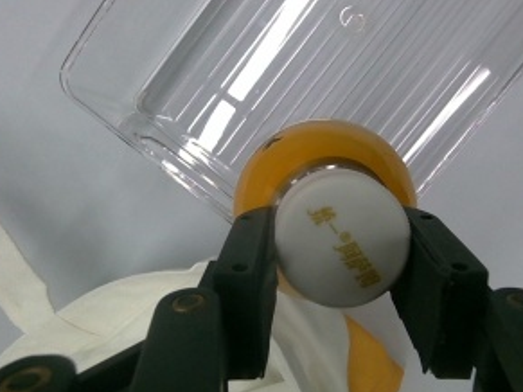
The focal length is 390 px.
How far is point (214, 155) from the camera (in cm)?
24.5
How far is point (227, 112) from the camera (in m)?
0.241
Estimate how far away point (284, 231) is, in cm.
8.9
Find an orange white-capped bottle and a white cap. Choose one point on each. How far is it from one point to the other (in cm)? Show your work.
Orange white-capped bottle: at (324, 243), depth ≈ 8.9 cm
White cap: at (342, 227), depth ≈ 8.8 cm
Offset across the image ≈ 0.5 cm
Depth offset = 8.9 − 8.8 = 0.1 cm
Total distance = √(offset across the image² + depth offset²) = √(0.5² + 0.1²) = 0.5 cm
